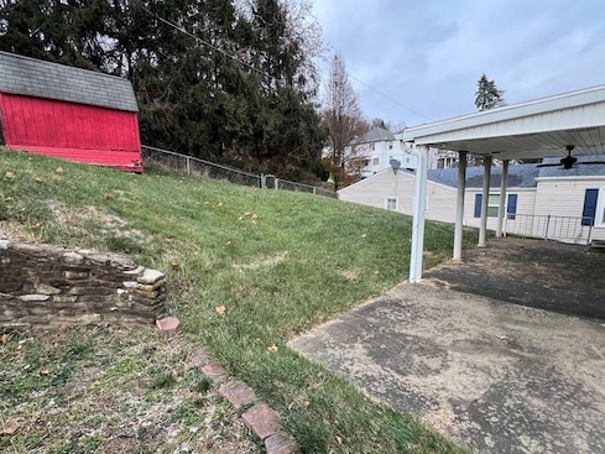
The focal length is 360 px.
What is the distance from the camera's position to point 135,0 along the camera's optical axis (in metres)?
14.2

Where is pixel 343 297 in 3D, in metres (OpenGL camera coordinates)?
(0.50, -0.86, -4.27)

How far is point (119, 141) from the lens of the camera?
1002 centimetres

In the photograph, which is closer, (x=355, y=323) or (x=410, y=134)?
(x=355, y=323)

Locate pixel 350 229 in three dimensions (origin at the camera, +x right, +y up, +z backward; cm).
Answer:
(104, -7, -762)

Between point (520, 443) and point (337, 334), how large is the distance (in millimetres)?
1689

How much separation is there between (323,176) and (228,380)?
1993 cm

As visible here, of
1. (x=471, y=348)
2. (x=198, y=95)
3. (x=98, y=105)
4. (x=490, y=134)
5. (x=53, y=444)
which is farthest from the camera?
(x=198, y=95)

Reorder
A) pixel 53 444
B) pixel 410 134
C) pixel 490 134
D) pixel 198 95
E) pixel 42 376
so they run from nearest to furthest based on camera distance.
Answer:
pixel 53 444, pixel 42 376, pixel 490 134, pixel 410 134, pixel 198 95

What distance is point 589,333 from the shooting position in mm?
3491

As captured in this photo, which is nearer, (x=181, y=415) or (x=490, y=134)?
(x=181, y=415)

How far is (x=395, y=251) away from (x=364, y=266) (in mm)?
1166

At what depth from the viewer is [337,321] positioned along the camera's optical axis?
3705 mm

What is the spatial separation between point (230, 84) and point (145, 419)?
1574cm

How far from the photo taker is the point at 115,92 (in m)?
10.3

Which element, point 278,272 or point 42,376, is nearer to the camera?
point 42,376

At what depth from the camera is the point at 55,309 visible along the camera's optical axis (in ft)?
10.0

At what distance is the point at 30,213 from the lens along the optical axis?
155 inches

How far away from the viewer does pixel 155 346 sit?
2871mm

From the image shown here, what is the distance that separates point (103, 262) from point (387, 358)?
2.58 metres

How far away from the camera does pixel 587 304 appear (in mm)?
4335

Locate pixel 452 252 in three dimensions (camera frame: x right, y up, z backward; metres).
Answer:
(3.00, -0.53, -7.07)

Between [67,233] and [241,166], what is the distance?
496 inches
